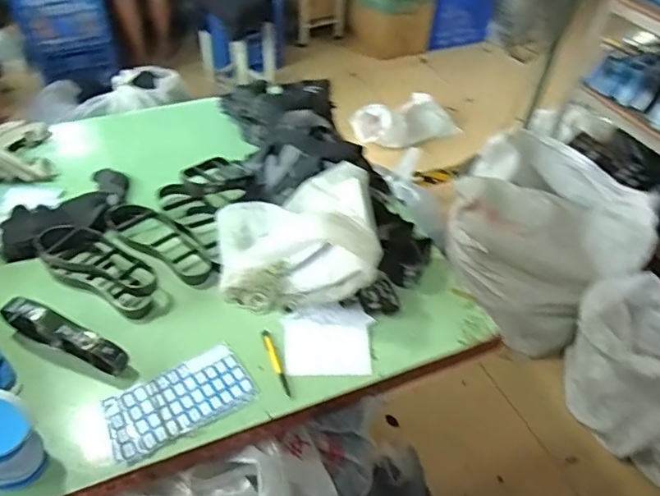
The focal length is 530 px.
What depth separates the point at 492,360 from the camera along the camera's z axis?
6.066ft

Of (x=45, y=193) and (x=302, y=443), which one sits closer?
(x=302, y=443)

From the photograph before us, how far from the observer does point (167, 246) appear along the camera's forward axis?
111.9 cm

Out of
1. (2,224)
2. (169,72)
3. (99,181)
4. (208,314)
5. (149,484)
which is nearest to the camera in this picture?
(149,484)

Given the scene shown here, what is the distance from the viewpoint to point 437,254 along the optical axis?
1.146 m

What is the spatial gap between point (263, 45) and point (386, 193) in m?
1.726

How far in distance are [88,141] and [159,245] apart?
499 millimetres

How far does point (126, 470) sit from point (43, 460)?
0.393ft

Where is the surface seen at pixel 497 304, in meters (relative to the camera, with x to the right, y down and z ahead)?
(0.567, 0.190, 1.777)

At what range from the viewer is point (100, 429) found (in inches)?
32.98

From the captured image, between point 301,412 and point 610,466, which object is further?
point 610,466

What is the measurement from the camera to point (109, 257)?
3.505 feet

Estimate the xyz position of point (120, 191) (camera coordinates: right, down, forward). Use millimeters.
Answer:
(-514, -138, 1289)

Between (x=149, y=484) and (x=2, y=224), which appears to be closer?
(x=149, y=484)

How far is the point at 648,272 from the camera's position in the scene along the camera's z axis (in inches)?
62.06

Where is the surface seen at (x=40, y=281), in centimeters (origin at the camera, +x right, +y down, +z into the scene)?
(-57.3, 6.6, 104.3)

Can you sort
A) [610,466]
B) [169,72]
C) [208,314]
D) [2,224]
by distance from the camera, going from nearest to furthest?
[208,314], [2,224], [610,466], [169,72]

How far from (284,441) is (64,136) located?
40.71 inches

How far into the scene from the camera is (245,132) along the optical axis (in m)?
1.408

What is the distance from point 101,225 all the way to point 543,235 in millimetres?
1328

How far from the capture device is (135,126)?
1.465 m

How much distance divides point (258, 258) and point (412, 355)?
13.13 inches

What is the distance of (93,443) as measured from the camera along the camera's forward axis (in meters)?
0.818
